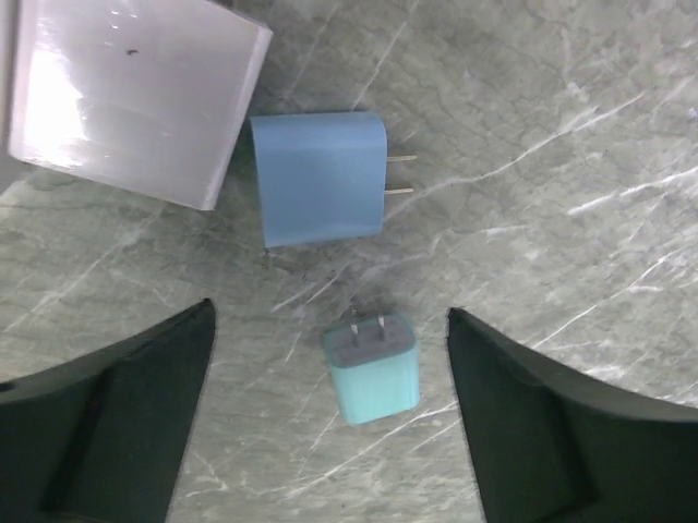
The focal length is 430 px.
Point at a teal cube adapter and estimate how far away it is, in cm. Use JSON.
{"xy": [372, 353], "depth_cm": 19.4}
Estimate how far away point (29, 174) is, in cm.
14.0
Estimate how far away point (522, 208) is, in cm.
19.8
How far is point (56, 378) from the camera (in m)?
0.081
